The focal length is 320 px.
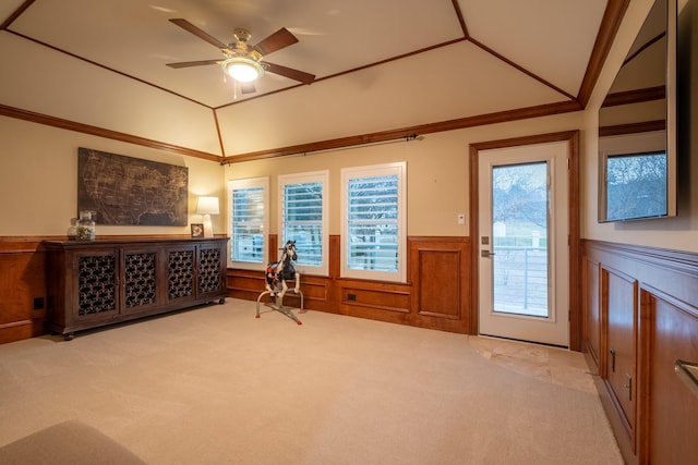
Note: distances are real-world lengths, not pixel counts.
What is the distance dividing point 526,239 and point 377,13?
8.51ft

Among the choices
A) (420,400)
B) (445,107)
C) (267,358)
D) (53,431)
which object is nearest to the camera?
(53,431)

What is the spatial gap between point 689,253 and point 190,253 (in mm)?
4909

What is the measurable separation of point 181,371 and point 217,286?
244cm

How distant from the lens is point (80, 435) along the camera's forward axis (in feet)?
3.28

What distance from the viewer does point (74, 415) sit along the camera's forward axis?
2.02 m

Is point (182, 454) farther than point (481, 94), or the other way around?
point (481, 94)

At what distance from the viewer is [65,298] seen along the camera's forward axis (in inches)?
133

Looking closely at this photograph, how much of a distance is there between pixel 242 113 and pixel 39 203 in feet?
8.44

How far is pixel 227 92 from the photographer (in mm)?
4117

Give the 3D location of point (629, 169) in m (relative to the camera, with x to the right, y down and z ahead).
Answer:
(1.35, -0.30, 1.54)

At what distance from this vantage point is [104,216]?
162 inches

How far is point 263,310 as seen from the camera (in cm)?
464

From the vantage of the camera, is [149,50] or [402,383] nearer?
[402,383]

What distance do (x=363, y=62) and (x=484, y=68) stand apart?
120cm

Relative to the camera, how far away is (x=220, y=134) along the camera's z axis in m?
5.11

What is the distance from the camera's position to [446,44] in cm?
300

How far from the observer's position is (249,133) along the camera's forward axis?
16.1 ft

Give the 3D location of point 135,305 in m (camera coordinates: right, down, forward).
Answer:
(-2.64, 0.90, 3.98)

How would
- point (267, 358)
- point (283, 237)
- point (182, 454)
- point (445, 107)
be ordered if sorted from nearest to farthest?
point (182, 454)
point (267, 358)
point (445, 107)
point (283, 237)

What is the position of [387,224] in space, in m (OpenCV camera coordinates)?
(0.50, -0.10, 4.18)

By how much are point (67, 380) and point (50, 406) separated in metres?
0.43

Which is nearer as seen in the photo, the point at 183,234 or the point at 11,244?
the point at 11,244
